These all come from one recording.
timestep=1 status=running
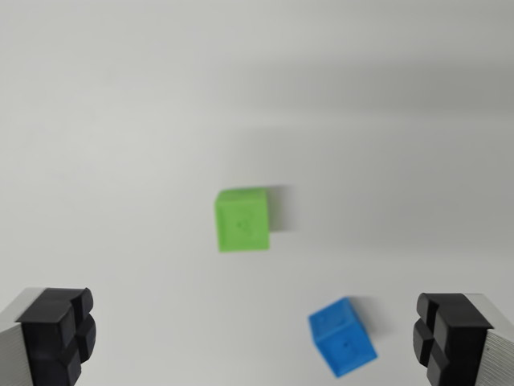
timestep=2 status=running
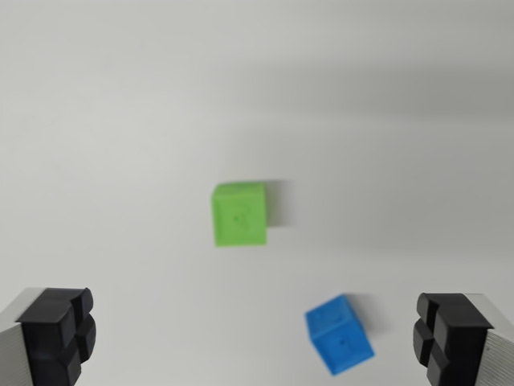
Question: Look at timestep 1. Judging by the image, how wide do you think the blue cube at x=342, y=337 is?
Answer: 5.6 centimeters

